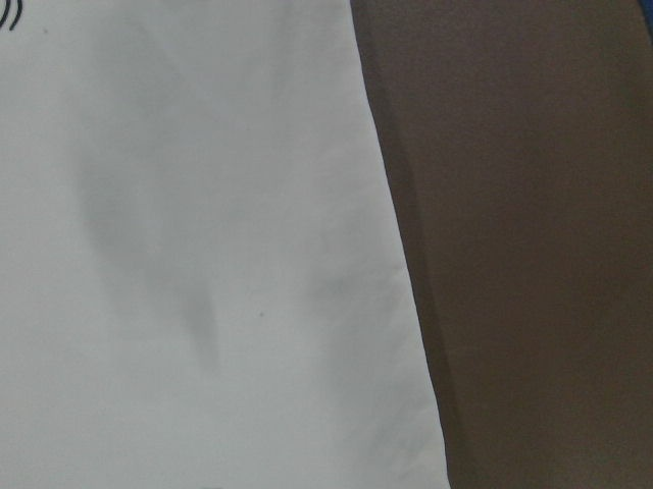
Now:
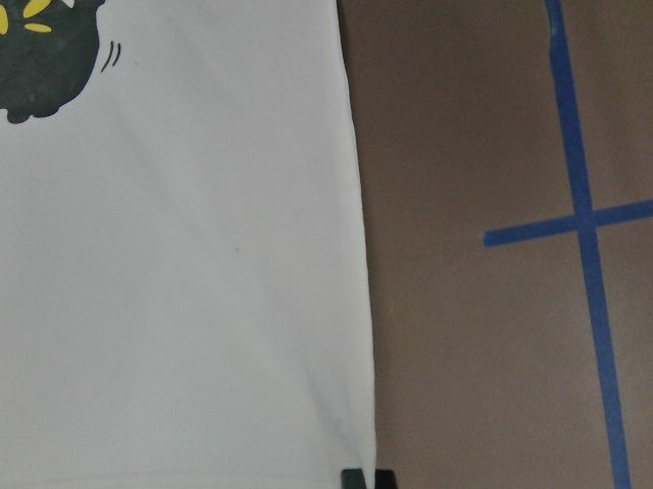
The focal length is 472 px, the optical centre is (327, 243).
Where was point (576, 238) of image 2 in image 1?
out of view
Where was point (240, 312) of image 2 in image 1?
out of view
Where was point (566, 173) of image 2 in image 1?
out of view
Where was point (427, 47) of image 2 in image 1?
[492, 236]
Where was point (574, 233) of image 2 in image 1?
out of view
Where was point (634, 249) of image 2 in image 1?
out of view
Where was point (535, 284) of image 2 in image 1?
out of view
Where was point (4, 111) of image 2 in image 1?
out of view
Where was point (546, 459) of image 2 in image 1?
out of view
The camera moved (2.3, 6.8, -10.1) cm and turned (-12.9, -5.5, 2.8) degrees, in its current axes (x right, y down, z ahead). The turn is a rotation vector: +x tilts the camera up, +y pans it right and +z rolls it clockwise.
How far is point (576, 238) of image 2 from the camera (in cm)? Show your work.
Same point in image 1: out of view, so can't triangulate
Depth ≈ 28.1 cm
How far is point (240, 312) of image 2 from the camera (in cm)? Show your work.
Same point in image 1: out of view, so can't triangulate
Depth ≈ 29.9 cm
